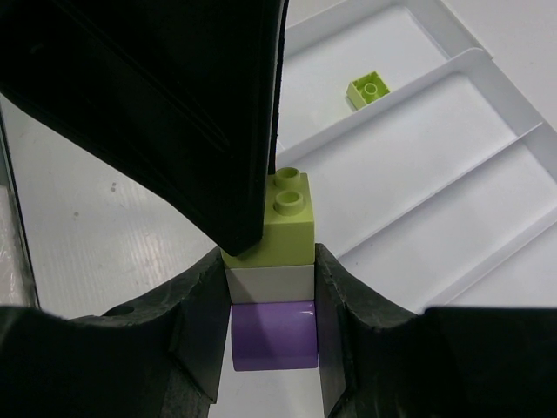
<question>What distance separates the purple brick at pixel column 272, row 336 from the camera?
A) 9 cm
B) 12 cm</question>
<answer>B</answer>
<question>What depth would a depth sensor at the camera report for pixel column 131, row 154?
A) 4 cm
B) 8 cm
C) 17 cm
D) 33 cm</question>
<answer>B</answer>
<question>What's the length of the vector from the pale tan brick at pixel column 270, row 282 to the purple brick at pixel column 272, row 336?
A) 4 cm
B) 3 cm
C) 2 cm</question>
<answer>C</answer>
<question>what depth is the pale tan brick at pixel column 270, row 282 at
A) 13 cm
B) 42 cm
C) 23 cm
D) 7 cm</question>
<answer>A</answer>
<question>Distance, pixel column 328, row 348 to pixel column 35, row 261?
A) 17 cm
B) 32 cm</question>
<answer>B</answer>
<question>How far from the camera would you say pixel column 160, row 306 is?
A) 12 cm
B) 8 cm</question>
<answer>B</answer>
